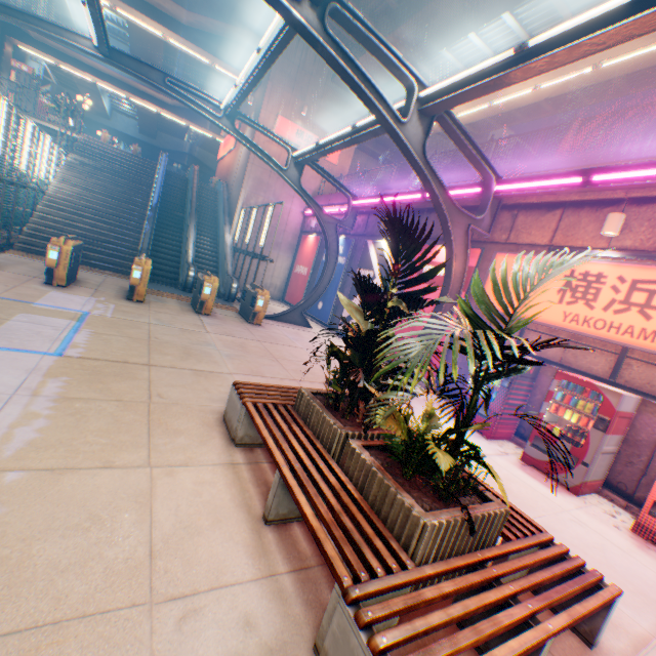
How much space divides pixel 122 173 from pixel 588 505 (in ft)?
77.8

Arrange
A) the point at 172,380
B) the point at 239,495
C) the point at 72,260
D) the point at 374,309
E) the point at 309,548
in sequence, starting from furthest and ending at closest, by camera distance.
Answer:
the point at 72,260 → the point at 172,380 → the point at 374,309 → the point at 239,495 → the point at 309,548

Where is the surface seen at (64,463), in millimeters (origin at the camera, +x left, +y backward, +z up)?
(2573, -3197, -1324)

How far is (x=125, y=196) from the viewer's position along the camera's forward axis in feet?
57.1

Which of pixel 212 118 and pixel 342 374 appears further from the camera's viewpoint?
pixel 212 118

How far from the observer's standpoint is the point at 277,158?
1986 cm

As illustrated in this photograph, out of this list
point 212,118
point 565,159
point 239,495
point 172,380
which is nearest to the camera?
point 239,495

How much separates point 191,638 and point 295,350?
840cm

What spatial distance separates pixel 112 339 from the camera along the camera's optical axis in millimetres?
6672

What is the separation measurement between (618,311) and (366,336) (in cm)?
609

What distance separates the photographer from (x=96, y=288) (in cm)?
1050

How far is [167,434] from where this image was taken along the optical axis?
415cm

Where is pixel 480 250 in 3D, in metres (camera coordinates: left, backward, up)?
(-4.51, -9.71, 2.29)

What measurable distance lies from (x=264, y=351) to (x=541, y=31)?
59.9 ft

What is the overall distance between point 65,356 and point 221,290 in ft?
38.0

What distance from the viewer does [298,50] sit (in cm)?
1883

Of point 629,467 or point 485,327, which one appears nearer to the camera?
point 485,327

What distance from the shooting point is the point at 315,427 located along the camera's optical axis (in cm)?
404

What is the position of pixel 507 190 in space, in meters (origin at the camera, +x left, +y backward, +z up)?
(-4.59, -8.37, 3.52)

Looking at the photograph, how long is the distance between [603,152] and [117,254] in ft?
57.0

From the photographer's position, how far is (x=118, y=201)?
17031mm

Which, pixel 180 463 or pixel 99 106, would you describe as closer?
pixel 180 463

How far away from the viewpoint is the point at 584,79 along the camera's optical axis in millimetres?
14258
